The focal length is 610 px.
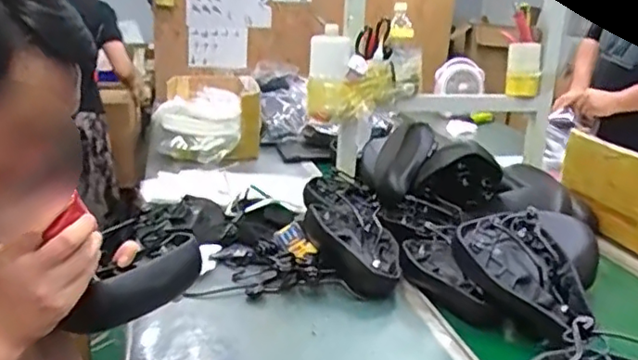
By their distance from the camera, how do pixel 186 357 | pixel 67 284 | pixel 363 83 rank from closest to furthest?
pixel 67 284
pixel 186 357
pixel 363 83

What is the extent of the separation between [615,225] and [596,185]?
0.121m

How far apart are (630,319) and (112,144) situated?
206.8cm

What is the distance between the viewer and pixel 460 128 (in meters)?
2.792

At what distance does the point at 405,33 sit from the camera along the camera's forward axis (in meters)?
1.529

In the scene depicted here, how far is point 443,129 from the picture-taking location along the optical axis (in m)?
2.735

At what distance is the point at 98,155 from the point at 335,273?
5.588ft

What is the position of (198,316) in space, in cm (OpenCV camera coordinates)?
(-21.3, 24.3, 108.5)

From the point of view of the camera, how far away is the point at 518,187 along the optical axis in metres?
1.553

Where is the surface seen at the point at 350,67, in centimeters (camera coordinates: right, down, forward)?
(7.2, -26.2, 142.2)

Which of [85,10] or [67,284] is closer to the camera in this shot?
[67,284]

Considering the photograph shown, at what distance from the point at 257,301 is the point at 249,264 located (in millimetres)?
134

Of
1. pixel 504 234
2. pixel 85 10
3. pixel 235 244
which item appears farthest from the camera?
pixel 85 10

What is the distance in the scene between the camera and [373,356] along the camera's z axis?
971mm

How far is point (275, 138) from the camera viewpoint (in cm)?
224.0

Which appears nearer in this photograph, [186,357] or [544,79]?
[186,357]

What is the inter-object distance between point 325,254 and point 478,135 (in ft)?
5.811

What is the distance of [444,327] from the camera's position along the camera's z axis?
1076 mm

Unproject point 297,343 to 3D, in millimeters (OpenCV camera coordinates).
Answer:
(-35, 266, 993)

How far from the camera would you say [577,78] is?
2261 mm

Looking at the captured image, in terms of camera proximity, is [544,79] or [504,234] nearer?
[504,234]

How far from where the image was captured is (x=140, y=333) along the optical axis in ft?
3.355

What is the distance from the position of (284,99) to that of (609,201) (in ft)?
4.416
